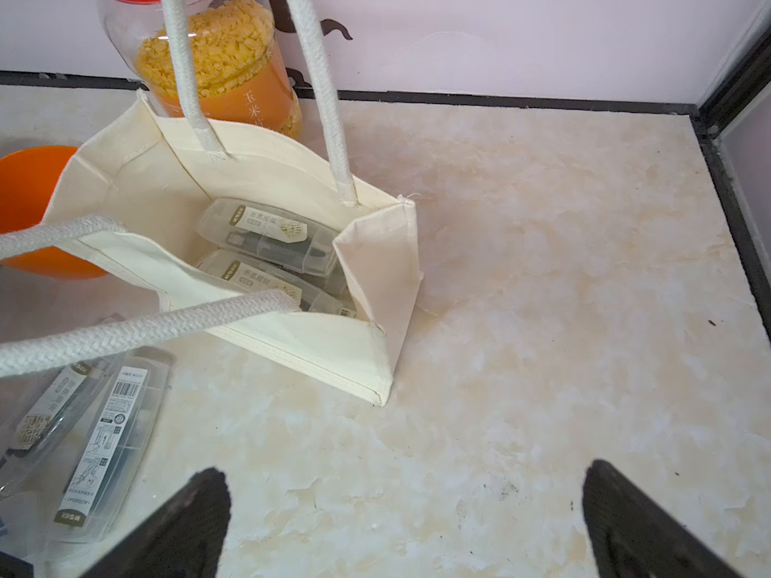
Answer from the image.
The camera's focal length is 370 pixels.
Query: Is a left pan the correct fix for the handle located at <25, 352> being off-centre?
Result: Yes.
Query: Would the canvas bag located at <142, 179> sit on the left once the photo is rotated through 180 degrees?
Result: No.
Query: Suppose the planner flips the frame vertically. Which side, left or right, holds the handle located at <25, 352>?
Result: Left.
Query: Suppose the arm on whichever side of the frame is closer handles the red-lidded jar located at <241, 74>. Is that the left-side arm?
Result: Yes.
